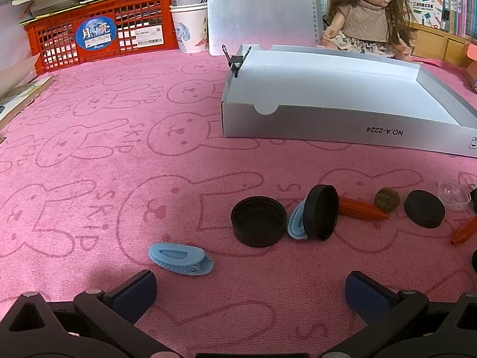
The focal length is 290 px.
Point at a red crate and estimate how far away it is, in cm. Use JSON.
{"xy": [97, 27], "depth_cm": 49.1}
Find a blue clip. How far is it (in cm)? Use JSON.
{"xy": [180, 258], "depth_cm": 16.1}
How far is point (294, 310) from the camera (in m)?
0.148
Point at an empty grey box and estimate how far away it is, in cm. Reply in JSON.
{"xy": [352, 129], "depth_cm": 24.8}
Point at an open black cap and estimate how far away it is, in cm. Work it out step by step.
Position in the image: (258, 227)
Endpoints: (231, 222), (286, 222)
Span in the image = 286 - 231 = 55 px
Physical span ~ 3.4 cm
Distance from the camera = focal length * physical span / span in the image = 290 * 3.4 / 55 = 17.9 cm
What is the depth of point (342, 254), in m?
0.174
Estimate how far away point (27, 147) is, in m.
0.269
